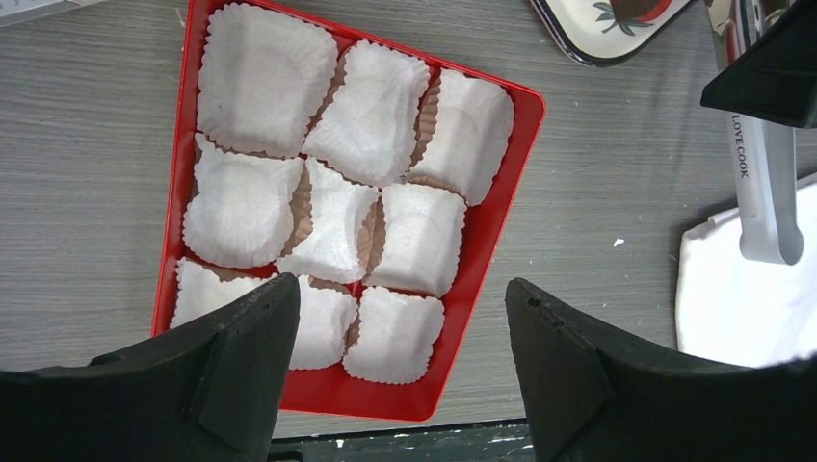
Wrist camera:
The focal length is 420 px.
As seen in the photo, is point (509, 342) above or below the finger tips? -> Point (509, 342) appears below the finger tips in the photo.
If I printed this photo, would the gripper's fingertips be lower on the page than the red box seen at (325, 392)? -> No.
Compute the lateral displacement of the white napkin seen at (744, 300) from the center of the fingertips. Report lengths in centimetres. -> 32.1 cm to the right, approximately.
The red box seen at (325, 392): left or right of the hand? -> Easy: left.
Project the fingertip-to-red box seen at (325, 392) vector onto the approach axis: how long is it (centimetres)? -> 2.8 cm along the approach axis.
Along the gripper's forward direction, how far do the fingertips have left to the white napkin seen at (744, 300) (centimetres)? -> About 12.0 cm, forward only.
